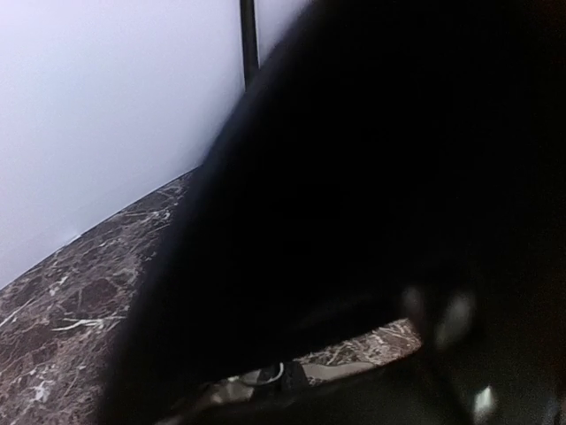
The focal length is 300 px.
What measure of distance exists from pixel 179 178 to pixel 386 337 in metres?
0.535

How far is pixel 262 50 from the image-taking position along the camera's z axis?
2.458ft

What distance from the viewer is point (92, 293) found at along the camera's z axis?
1.195ft

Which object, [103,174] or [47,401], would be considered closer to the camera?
[47,401]

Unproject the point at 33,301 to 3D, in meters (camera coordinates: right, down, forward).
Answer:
(-0.365, 0.132, 0.341)

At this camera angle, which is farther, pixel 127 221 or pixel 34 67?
pixel 127 221

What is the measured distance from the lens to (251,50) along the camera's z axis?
2.450 feet

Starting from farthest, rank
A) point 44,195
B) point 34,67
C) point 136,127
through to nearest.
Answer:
point 136,127
point 44,195
point 34,67

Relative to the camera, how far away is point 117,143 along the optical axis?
53.3 cm

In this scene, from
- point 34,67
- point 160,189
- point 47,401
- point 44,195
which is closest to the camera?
point 47,401

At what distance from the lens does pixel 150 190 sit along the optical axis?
0.627 meters

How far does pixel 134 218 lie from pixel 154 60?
0.326 m

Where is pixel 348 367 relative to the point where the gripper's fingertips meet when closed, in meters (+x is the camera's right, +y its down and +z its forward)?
(0.071, 0.100, 0.180)

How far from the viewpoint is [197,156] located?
2.390ft

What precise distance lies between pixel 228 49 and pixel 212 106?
0.533 ft

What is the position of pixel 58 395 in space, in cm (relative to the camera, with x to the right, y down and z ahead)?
(-23.8, 19.9, 23.2)

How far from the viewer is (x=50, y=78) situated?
37.6 centimetres

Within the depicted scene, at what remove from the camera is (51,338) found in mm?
293

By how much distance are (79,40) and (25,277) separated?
0.418m

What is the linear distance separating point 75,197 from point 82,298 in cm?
22.1

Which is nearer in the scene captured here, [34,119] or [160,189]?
[34,119]

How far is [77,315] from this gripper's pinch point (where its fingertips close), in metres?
0.366

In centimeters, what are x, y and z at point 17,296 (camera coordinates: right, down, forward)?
(-40.9, 13.0, 34.6)

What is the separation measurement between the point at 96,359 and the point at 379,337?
322mm

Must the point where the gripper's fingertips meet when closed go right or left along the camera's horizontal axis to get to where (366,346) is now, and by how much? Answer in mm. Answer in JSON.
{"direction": "right", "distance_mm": 95}

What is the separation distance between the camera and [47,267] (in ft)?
1.329

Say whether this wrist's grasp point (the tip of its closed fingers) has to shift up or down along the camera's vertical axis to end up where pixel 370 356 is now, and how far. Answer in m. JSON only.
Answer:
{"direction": "down", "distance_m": 0.095}
